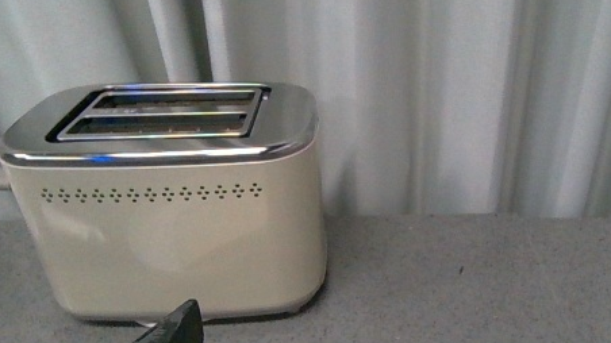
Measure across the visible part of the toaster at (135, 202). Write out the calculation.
Physical span ≈ 23.5 cm
Opposite edges: (21, 206), (319, 197)
Apparent span = √((319 − 21)² + (206 − 197)²) = 298 px
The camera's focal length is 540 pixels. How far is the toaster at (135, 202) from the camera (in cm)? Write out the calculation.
Depth = focal length × physical span ÷ apparent span = 540 × 23.5 ÷ 298 = 42.6 cm
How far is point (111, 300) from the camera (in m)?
0.466
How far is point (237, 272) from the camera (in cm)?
45.6
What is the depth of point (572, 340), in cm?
47.0
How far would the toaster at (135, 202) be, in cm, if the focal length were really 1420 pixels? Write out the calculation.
Depth = focal length × physical span ÷ apparent span = 1420 × 23.5 ÷ 298 = 112.0 cm
